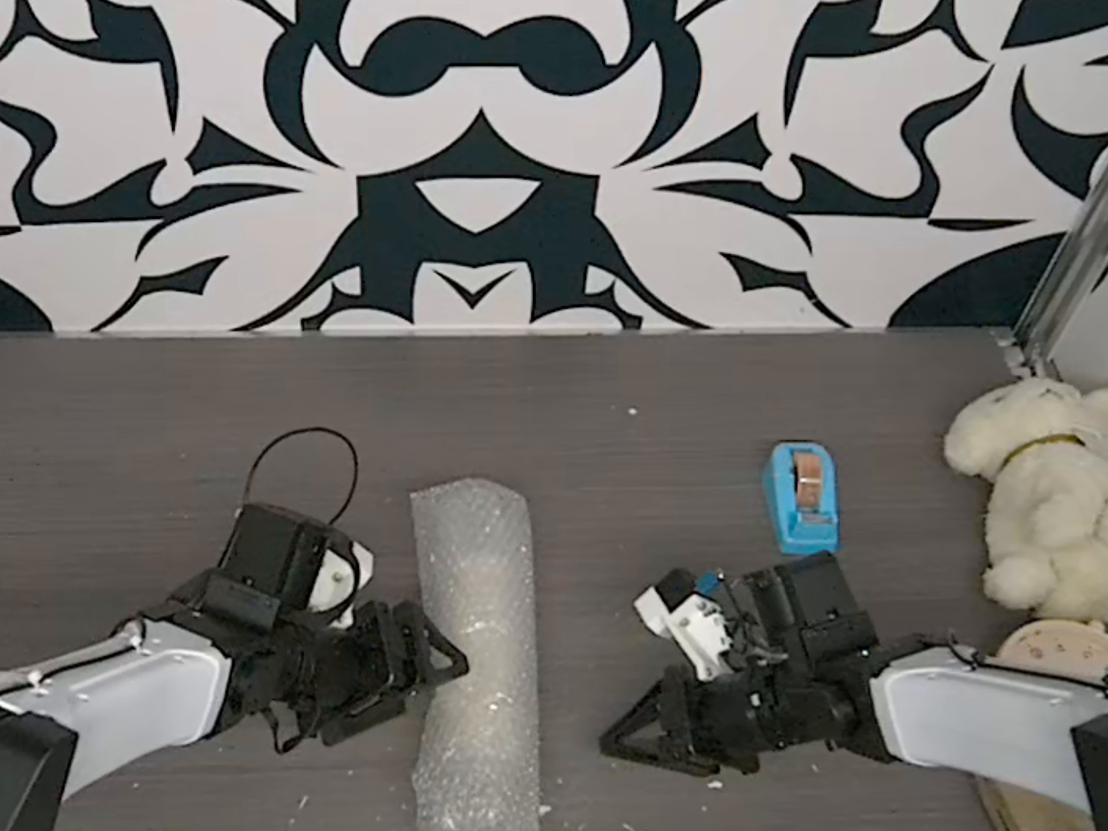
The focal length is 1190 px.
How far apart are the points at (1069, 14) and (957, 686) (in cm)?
67.4
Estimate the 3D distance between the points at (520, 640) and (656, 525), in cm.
20.1
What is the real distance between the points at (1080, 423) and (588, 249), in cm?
47.4
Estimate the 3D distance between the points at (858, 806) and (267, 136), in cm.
75.6
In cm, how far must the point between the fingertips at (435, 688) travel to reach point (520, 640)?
7.8
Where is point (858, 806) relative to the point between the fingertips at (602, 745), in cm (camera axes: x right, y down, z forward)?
19.9, 5.1, 1.6
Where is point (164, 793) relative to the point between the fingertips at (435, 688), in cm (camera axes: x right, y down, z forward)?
-20.9, 8.3, 0.8
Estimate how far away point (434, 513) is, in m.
1.006
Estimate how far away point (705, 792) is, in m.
0.926
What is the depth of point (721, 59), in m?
1.041
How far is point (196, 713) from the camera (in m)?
0.658
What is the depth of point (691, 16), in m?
1.010
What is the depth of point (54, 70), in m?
1.036
